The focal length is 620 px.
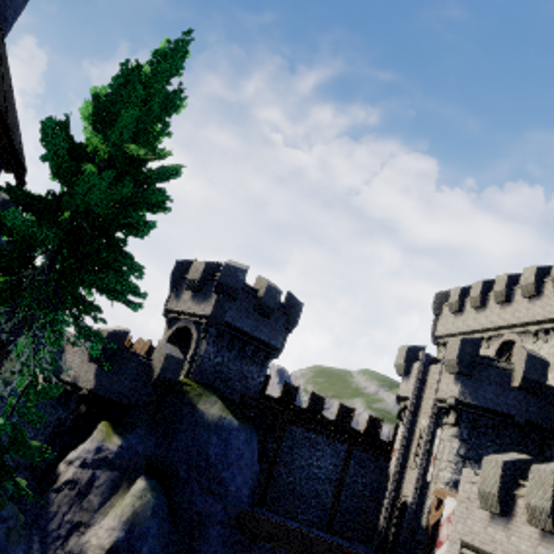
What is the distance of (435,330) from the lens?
4974 cm

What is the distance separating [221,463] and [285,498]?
8.83 m

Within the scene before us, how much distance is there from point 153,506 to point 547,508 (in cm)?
1643

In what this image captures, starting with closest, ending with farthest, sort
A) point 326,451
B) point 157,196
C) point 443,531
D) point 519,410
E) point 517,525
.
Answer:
point 157,196 → point 517,525 → point 443,531 → point 519,410 → point 326,451

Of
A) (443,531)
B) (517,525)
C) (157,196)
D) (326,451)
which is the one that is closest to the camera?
(157,196)

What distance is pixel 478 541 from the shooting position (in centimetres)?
2580

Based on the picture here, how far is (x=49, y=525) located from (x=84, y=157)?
19.4 m

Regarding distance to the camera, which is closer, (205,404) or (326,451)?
(205,404)

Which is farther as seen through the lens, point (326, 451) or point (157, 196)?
point (326, 451)

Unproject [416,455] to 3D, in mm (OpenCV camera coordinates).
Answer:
(7785, 9517, 38044)

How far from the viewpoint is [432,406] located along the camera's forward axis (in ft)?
122

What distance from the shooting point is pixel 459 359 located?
115 ft

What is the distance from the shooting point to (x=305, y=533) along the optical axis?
3334 cm

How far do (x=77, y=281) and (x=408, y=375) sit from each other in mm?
29291

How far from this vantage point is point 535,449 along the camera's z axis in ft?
111

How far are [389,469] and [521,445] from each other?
35.4 ft

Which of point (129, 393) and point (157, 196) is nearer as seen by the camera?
point (157, 196)

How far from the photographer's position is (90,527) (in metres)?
29.6

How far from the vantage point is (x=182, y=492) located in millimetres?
31823

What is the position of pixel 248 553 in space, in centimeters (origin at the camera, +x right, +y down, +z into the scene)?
(-142, 1254, 3271)

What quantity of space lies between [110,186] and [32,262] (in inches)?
117

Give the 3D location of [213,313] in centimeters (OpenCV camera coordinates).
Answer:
(-369, 169, 3673)

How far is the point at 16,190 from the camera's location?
1700 centimetres
